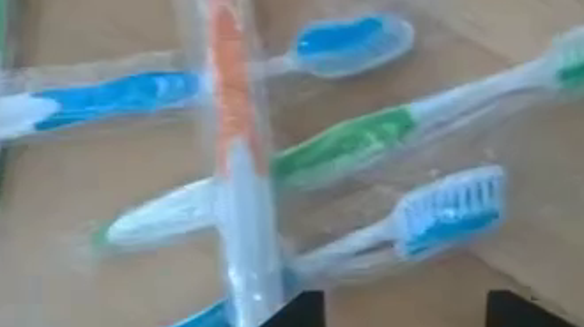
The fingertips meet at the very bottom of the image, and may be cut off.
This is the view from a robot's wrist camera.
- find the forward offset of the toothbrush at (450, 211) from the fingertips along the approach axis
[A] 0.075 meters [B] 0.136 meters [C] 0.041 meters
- C
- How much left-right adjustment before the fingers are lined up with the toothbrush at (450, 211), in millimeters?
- 13 millimeters right
